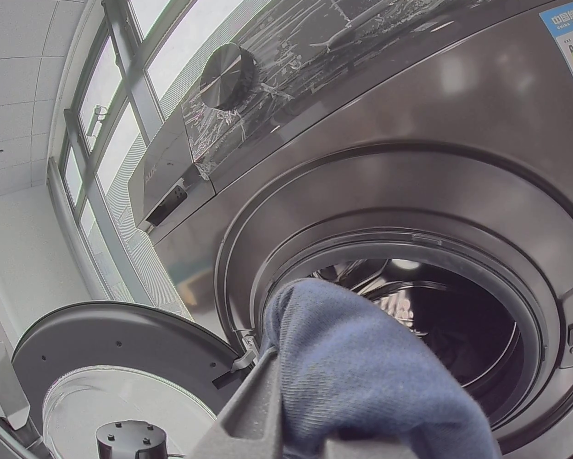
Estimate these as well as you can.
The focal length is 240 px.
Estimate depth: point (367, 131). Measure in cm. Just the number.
15.1
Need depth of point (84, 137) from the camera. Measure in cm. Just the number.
197.7
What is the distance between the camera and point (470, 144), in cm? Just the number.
12.1
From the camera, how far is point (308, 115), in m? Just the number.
0.165
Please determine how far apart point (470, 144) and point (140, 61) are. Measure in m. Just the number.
1.979
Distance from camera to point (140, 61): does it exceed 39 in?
Yes.
